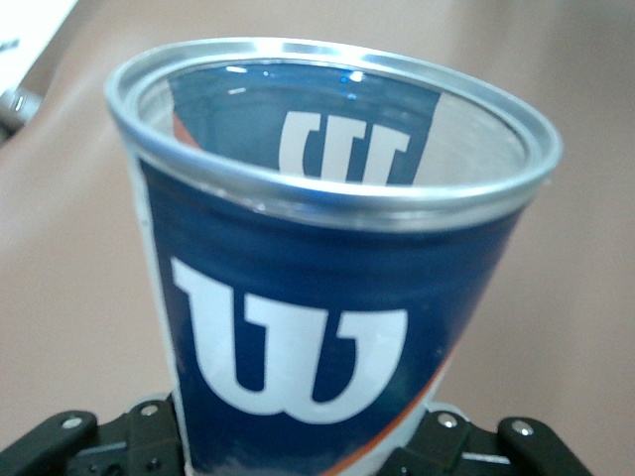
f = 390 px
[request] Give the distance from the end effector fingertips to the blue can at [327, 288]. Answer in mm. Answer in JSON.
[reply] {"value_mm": 107}
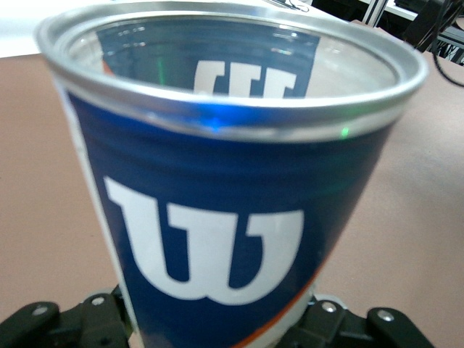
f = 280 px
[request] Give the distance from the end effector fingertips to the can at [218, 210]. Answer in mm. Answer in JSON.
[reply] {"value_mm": 108}
